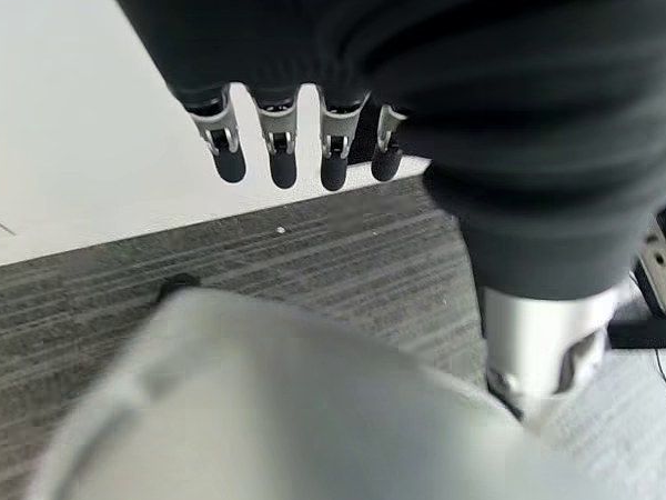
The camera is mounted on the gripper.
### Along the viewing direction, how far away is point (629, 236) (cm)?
6.1

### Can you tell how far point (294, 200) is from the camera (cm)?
67.5

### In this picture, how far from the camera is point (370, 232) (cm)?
72.6

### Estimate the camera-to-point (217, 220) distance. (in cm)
61.8

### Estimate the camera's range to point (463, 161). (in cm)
6.3

